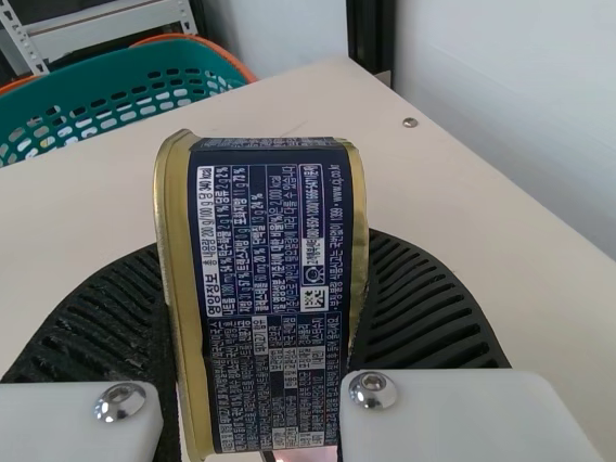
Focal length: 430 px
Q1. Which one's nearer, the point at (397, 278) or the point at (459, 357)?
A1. The point at (397, 278) and the point at (459, 357) differ in depth, and the closer of them is the point at (459, 357).

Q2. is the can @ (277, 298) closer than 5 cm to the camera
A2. no

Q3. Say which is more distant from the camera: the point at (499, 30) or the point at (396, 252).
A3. Of the point at (499, 30) and the point at (396, 252), the camera is farther from the point at (499, 30).

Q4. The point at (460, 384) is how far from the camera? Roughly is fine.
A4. Along the camera's viewing axis, the point at (460, 384) is 6 cm out.

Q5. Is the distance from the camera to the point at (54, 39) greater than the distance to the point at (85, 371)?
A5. yes

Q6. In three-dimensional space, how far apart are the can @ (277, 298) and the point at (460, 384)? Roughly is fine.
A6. The distance from the can @ (277, 298) to the point at (460, 384) is 4 cm.

